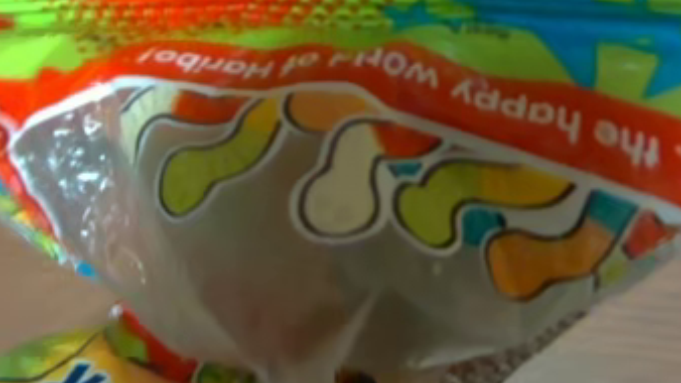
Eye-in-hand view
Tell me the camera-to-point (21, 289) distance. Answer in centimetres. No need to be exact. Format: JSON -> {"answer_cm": 22}
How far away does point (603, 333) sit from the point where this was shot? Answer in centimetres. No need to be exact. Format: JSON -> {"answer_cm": 19}
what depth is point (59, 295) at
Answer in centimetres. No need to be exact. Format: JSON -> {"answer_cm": 22}
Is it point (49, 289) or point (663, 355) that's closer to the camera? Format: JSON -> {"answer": "point (663, 355)"}
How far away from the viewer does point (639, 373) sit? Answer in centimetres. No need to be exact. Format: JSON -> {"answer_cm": 18}
